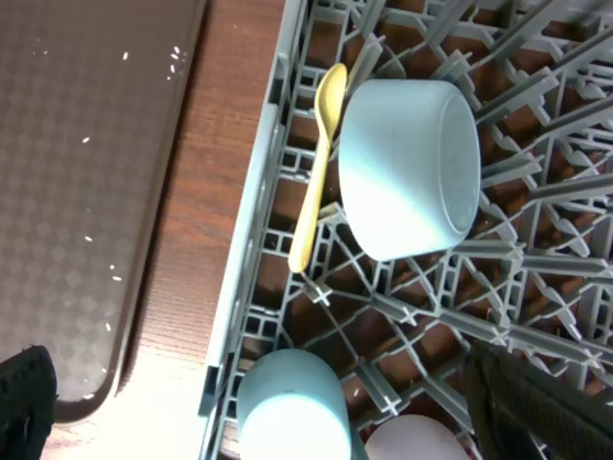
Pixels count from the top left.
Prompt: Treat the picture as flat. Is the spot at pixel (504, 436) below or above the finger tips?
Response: Below

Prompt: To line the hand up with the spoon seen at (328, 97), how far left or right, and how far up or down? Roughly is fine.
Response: Right by 6cm, up by 3cm

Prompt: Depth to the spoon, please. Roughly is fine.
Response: Around 31cm

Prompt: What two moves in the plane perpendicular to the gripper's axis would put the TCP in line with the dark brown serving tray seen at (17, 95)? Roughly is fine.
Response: Left by 21cm, up by 3cm

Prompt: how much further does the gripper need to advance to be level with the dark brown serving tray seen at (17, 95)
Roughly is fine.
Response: Around 30cm

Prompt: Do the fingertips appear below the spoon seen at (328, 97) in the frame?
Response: Yes

